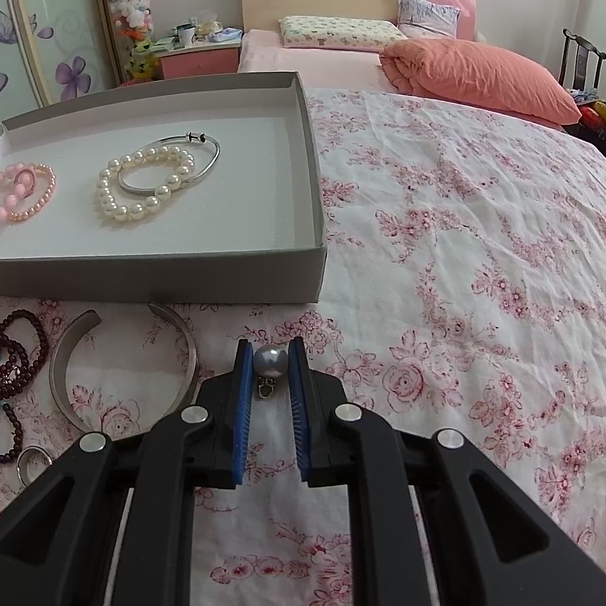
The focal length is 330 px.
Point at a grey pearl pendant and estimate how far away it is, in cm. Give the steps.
Location: (270, 360)
Edges: (270, 344), (270, 378)
Size in pixels = 378 − 344 = 34 px
Real size ≈ 1.3 cm
Depth = focal length × real size / size in pixels = 330 × 1.3 / 34 = 12.6 cm
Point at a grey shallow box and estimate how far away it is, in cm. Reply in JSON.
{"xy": [239, 236], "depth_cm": 17.0}
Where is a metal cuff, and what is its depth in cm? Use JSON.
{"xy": [89, 319], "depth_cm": 13.7}
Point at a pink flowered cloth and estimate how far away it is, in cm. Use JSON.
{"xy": [504, 294], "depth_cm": 14.2}
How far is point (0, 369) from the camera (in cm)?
11.8
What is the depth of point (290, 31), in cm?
135.8
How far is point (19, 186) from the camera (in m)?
0.196
